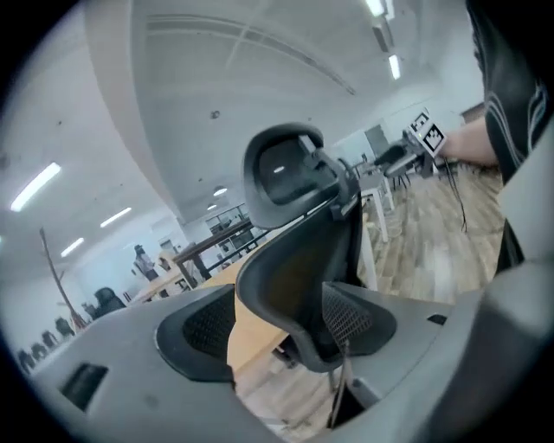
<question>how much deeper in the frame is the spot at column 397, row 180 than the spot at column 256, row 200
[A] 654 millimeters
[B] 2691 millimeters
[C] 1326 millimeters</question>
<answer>[B]</answer>
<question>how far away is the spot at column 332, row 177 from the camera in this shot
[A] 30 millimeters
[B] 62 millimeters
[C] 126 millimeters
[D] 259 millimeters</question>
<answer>[D]</answer>
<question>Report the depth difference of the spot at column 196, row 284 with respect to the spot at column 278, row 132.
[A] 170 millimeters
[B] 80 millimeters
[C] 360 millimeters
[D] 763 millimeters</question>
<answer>[D]</answer>
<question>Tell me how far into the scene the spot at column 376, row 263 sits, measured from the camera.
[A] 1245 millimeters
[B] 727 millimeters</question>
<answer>[A]</answer>
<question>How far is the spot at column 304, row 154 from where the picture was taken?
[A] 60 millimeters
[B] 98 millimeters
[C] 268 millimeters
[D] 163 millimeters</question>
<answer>[C]</answer>
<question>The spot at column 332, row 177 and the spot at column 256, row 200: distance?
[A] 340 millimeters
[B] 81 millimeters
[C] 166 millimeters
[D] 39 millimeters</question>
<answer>[C]</answer>
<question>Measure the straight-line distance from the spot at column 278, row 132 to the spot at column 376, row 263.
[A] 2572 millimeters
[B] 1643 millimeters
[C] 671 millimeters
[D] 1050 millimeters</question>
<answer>[B]</answer>
